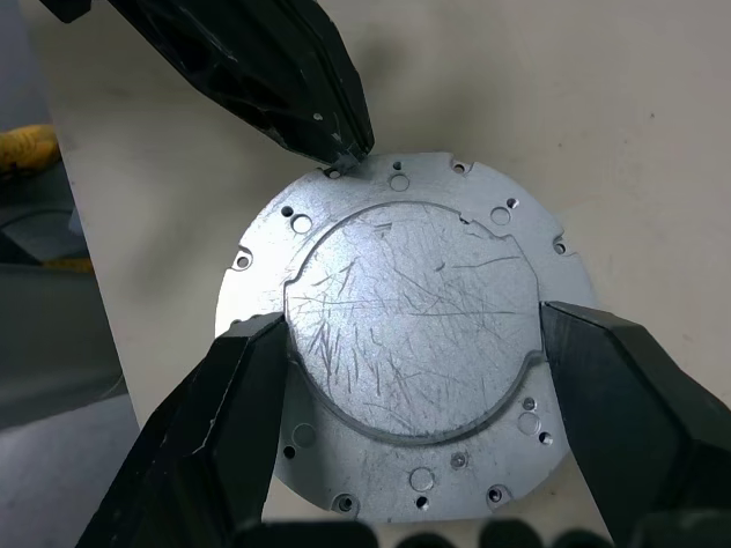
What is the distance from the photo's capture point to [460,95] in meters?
0.161

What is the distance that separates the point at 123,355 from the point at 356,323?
8.0 cm

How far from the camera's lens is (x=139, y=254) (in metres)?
0.142

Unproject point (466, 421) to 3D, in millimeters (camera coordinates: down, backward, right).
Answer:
(31, -95, 21)

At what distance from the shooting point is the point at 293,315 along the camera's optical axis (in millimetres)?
101

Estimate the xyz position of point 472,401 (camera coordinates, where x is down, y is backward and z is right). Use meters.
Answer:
(0.027, -0.095, 0.022)

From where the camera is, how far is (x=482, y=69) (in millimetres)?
164

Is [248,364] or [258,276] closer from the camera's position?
[248,364]

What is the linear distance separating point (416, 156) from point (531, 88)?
0.076 metres

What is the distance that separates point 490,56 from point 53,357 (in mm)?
251

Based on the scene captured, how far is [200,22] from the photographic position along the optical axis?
0.282ft

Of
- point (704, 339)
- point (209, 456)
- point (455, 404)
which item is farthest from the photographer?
point (704, 339)

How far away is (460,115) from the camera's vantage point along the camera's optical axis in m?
0.159

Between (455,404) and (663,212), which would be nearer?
(455,404)

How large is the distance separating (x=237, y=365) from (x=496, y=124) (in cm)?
12.7

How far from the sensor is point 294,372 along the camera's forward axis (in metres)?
0.098

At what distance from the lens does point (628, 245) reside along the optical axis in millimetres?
150

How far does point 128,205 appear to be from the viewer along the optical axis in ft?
0.475

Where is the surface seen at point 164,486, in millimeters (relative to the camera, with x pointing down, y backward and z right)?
(26, -55, -24)

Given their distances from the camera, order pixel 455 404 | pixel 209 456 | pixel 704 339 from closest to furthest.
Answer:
1. pixel 209 456
2. pixel 455 404
3. pixel 704 339

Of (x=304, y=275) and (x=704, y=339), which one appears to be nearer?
(x=304, y=275)

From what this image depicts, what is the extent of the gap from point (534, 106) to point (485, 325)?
99 mm
